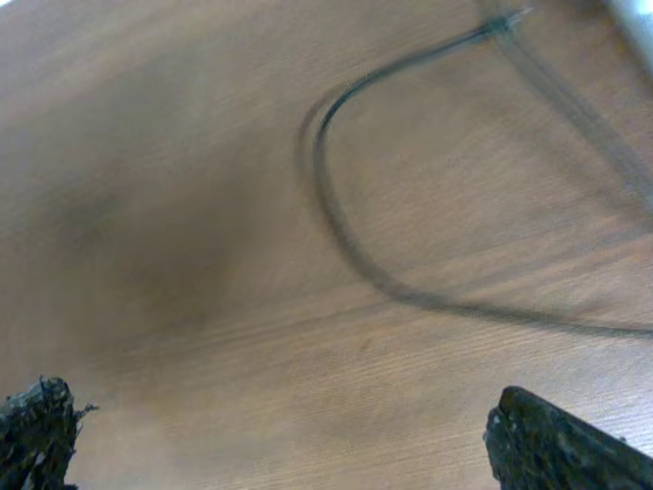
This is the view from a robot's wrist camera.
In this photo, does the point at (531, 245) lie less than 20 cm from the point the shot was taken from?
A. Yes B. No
B. No
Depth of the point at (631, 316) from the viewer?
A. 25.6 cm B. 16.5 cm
A. 25.6 cm
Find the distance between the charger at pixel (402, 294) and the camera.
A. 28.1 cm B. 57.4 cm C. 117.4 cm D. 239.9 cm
A. 28.1 cm
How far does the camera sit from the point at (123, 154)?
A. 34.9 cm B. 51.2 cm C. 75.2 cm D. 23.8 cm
A. 34.9 cm
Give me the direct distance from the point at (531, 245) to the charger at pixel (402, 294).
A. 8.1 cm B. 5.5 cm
A. 8.1 cm
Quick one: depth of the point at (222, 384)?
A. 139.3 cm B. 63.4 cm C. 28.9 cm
C. 28.9 cm
